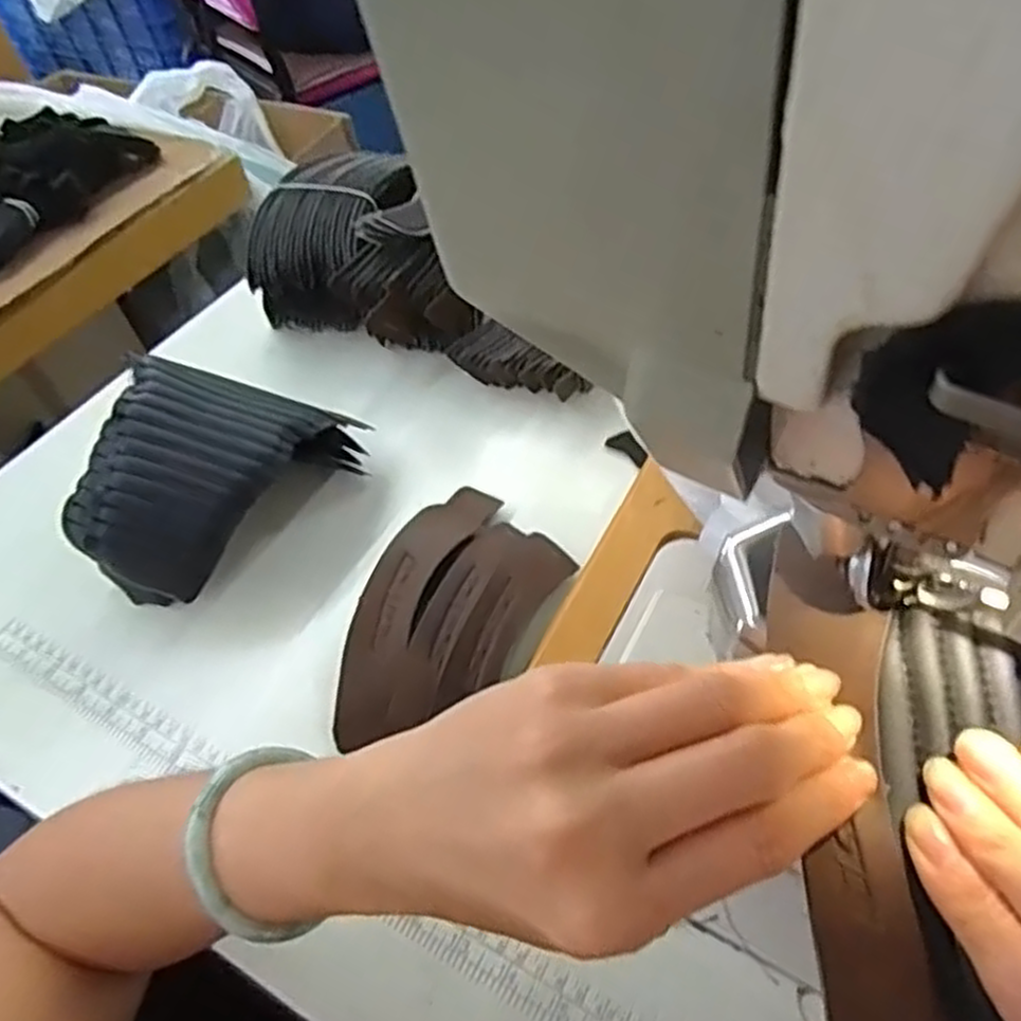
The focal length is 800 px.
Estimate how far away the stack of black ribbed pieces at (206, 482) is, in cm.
47.4
